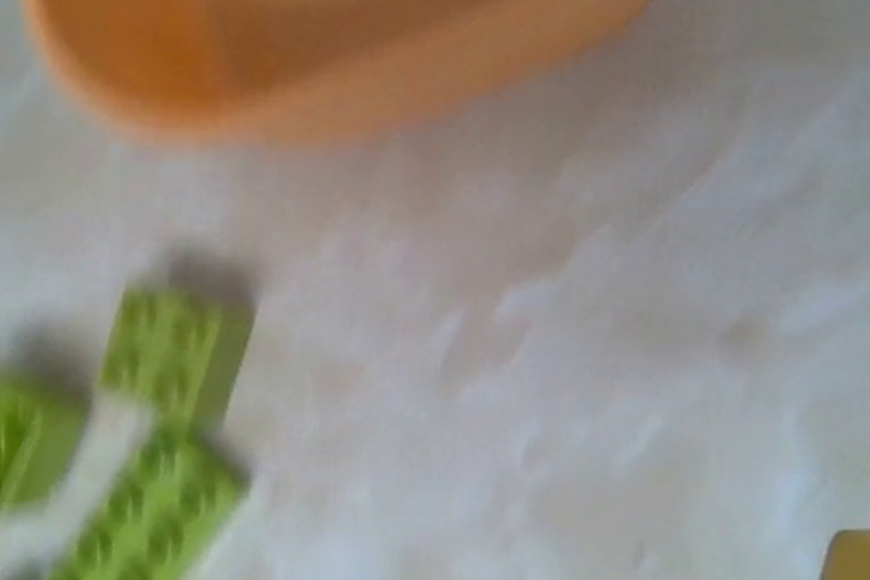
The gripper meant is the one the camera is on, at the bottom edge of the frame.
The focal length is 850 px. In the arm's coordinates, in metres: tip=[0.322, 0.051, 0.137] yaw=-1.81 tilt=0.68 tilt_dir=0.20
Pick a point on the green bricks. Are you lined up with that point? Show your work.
Green bricks: at (146, 544)
Going straight down, the gripper lands at: (569, 468)
Error right in the image ≈ -0.112 m
Error up in the image ≈ -0.021 m
Image right, in the arm's axes = (cos(yaw), sin(yaw)) = (cos(-1.81), sin(-1.81)) = (-0.237, -0.972)
Image up, in the arm's axes = (-sin(yaw), cos(yaw)) = (0.972, -0.237)
Move = error right × image right + error up × image up = -0.112 × (-0.237, -0.972) + (-0.021) × (0.972, -0.237) = (0.006, 0.114) m
Target = tip + move = (0.322, 0.051) + (0.006, 0.114) = (0.328, 0.165) m
Distance to move = √(0.006² + 0.114²) = 0.114 m
Lined up (within 0.02 m)? 0.114 ≥ 0.02, so no
